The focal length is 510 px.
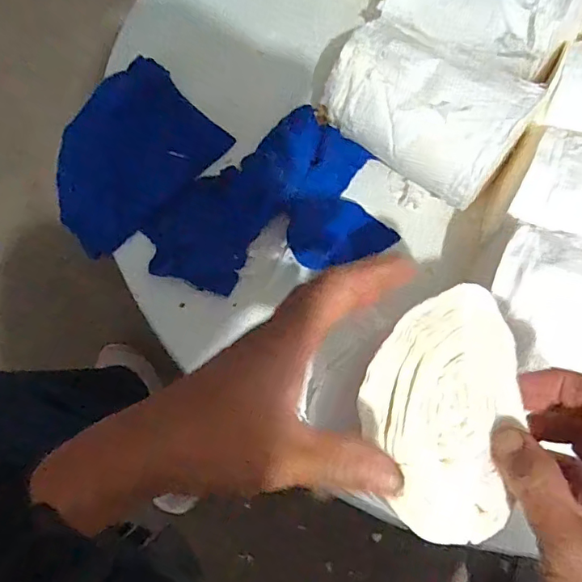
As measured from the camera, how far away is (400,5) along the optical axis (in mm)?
482

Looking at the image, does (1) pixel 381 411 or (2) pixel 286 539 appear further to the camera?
(2) pixel 286 539

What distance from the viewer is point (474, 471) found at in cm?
25.2

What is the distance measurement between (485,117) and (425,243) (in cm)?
11.7

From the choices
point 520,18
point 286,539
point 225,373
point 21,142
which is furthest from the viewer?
point 21,142

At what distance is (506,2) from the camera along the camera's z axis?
453 millimetres

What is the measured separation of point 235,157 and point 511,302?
27.7 centimetres

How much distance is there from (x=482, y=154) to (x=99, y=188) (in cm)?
33.5

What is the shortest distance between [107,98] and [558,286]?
0.421 metres

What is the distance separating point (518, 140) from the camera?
452 mm

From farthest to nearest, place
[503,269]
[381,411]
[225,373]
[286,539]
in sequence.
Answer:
[286,539] → [503,269] → [381,411] → [225,373]

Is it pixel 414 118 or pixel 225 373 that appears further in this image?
pixel 414 118

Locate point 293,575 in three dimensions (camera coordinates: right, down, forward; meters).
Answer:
(0.003, 0.389, 0.695)

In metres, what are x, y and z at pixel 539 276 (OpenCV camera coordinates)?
(0.173, -0.010, 0.355)

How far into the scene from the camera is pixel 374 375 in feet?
0.863

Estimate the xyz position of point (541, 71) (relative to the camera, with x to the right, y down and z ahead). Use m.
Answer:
(0.229, -0.201, 0.466)

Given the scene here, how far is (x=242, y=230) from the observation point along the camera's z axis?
1.501 ft

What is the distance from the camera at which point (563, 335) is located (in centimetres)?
35.5

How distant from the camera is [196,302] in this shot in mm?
436

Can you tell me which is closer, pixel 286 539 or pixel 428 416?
pixel 428 416

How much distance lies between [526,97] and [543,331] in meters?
0.192

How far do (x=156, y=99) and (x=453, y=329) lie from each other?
0.367 meters

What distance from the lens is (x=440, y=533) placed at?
0.242 m
